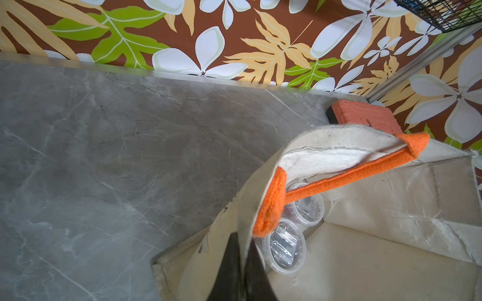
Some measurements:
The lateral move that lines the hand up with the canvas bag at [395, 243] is 22.8 cm to the right.
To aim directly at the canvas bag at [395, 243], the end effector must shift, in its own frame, down.
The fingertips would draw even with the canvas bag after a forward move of 9.8 cm.
